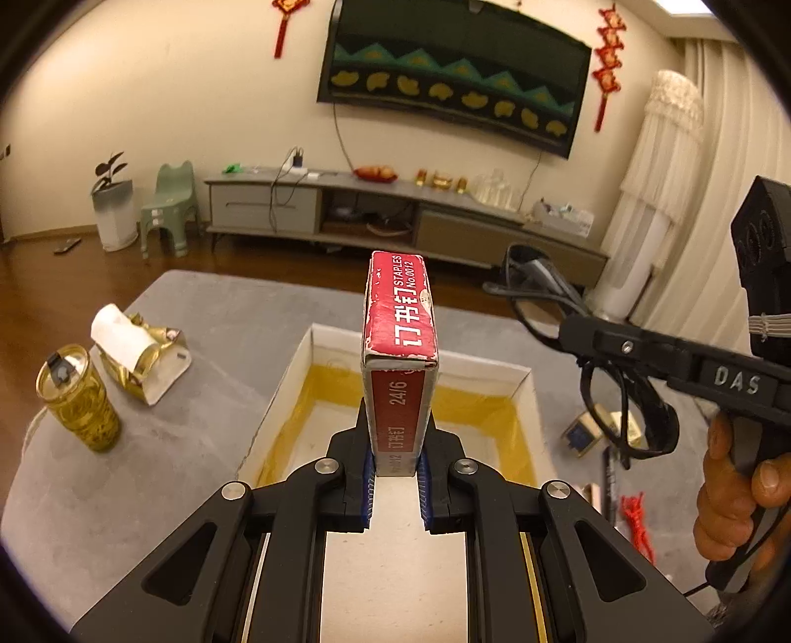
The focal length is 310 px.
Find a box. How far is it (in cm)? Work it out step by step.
Location: (399, 342)
Opposite edges: (361, 363), (438, 363)
Apparent span = 438 - 361 = 77 px
True span ≈ 1.5 cm
Depth = focal length × true span / apparent span = 310 × 1.5 / 77 = 6.0 cm
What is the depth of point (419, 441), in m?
0.080
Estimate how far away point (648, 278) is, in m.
1.461
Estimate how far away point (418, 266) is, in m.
0.082
